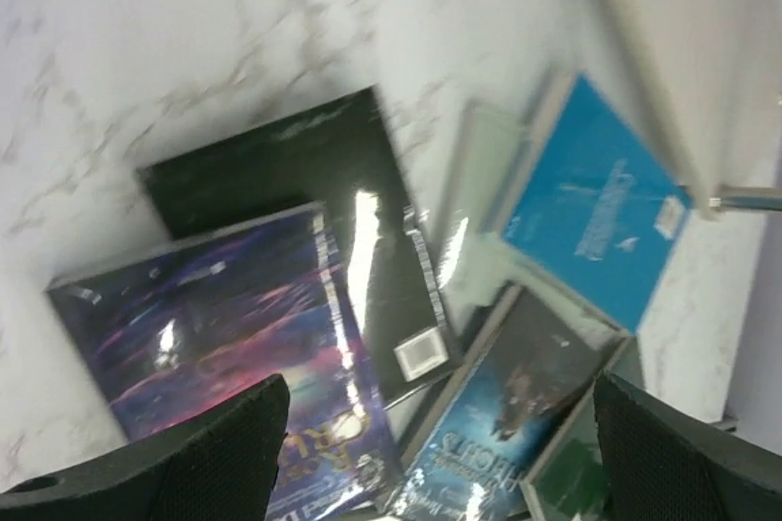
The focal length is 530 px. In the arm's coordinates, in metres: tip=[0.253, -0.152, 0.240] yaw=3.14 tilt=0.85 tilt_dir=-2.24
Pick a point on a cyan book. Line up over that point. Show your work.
Cyan book: pixel (593, 210)
Spot straight below the gripper: (243, 280)
Offset right in the image ≈ 0.294 m
Offset up in the image ≈ 0.029 m
Image right, in the arm's axes = (cos(yaw), sin(yaw)) = (cos(3.14), sin(3.14)) = (-1.000, 0.002)
Image up, in the arm's axes = (-sin(yaw), cos(yaw)) = (-0.002, -1.000)
Move = offset right × image right + offset up × image up = 0.294 × (-1.000, 0.002) + 0.029 × (-0.002, -1.000) = (-0.294, -0.028) m
Goal = tip + move = (0.253, -0.152) + (-0.294, -0.028) = (-0.041, -0.180) m
Distance to move = √((-0.294)² + (-0.028)²) = 0.295 m
Lined up before moving (within 0.02 m)? 0.295 ≥ 0.02, so no
